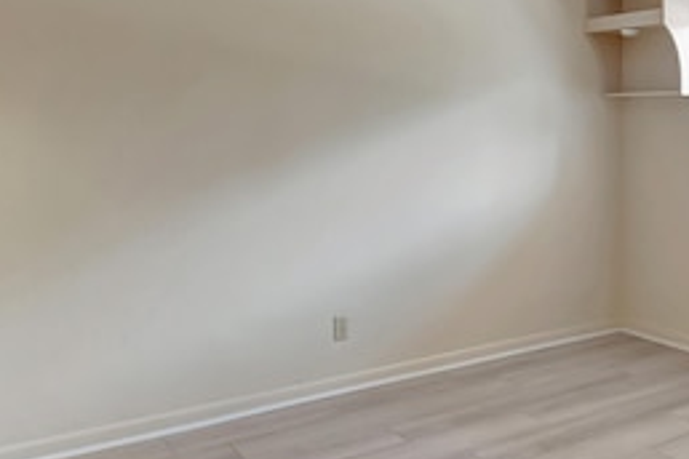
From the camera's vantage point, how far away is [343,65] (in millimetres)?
3741

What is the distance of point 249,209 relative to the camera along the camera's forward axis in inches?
143

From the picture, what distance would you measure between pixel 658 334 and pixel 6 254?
3435mm

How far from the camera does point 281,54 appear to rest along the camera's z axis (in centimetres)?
360

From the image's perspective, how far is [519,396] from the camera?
376cm

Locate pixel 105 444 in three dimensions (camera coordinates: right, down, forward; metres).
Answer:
(-0.93, 0.84, 3.47)

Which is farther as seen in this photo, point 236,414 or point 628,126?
point 628,126

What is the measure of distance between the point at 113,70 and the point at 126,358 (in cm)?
118

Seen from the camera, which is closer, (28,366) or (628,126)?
(28,366)

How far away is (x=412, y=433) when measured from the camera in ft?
11.2

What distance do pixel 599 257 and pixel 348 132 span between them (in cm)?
192

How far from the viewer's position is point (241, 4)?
11.5 ft

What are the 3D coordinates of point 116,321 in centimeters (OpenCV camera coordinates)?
(-90, 35, 344)

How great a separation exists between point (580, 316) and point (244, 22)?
265 centimetres

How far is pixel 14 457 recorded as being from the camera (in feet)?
10.9

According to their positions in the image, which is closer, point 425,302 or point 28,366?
point 28,366

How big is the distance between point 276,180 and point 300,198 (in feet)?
0.49

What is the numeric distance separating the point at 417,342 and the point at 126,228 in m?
1.58

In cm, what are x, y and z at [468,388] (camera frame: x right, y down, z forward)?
(63, 77, 391)

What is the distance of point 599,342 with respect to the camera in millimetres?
4540

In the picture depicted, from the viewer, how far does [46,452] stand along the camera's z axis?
11.1 ft
